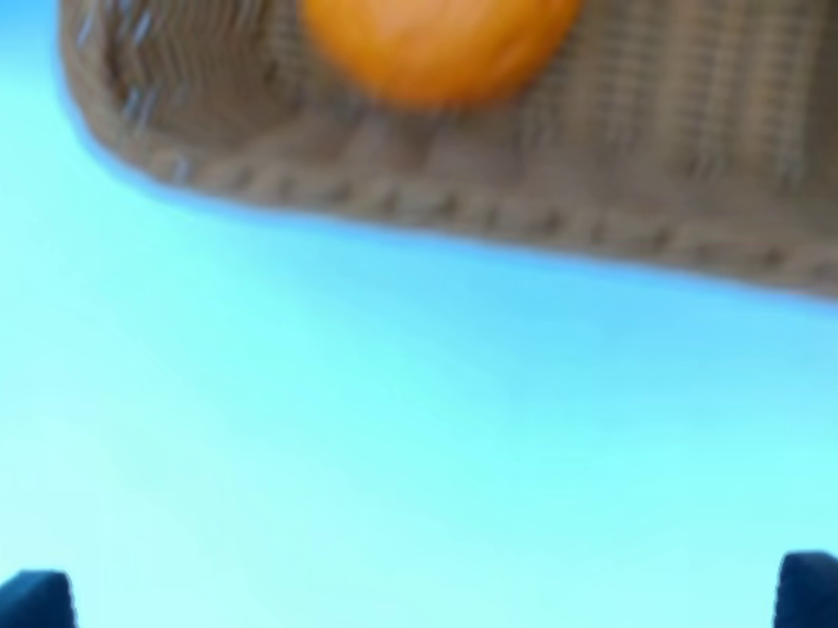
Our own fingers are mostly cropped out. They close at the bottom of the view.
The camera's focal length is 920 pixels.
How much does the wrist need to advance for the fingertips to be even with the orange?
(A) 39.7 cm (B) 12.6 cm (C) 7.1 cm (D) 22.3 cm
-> (B) 12.6 cm
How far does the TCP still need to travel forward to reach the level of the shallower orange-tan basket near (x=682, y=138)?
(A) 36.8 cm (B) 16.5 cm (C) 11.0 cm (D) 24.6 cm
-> (B) 16.5 cm
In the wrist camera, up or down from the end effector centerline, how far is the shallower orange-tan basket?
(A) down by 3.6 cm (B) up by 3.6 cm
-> (B) up by 3.6 cm
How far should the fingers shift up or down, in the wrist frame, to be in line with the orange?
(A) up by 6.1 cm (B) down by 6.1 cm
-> (A) up by 6.1 cm
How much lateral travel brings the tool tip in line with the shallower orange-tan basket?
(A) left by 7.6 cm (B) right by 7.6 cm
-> (B) right by 7.6 cm
